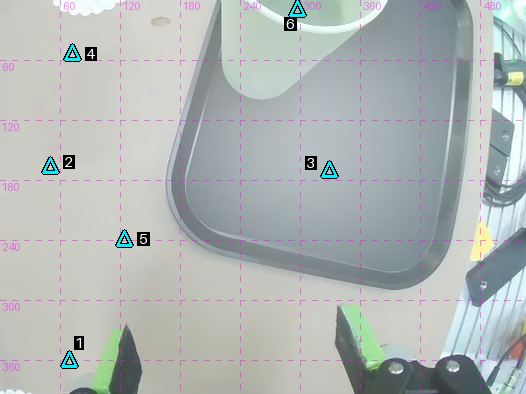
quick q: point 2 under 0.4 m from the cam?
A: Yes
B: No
A
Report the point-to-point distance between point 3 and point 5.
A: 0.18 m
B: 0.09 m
A
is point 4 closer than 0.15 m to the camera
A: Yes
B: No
B
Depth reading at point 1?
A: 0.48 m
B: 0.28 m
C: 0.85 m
B
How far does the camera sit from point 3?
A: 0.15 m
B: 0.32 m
B
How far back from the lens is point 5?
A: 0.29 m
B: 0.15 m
A
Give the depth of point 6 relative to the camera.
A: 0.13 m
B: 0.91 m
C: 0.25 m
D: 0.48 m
C
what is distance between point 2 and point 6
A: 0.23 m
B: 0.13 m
A
